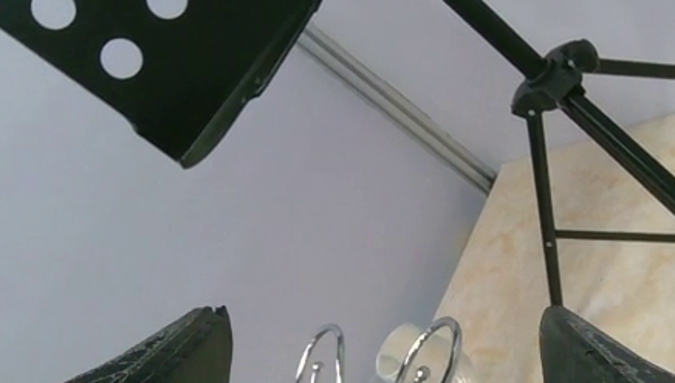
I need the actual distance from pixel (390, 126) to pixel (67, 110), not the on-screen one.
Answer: 458 millimeters
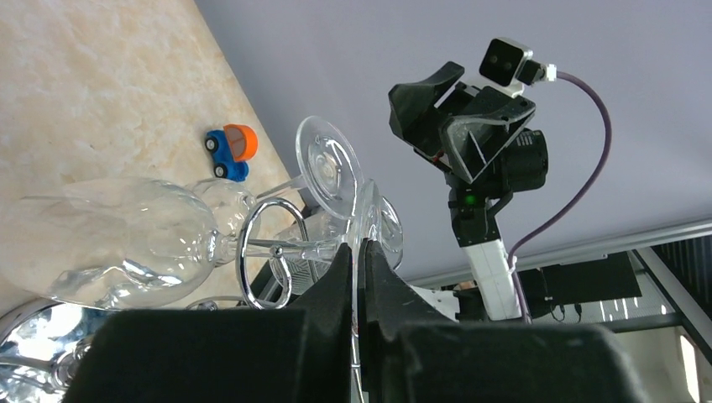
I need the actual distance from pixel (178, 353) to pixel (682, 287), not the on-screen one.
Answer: 5154 millimeters
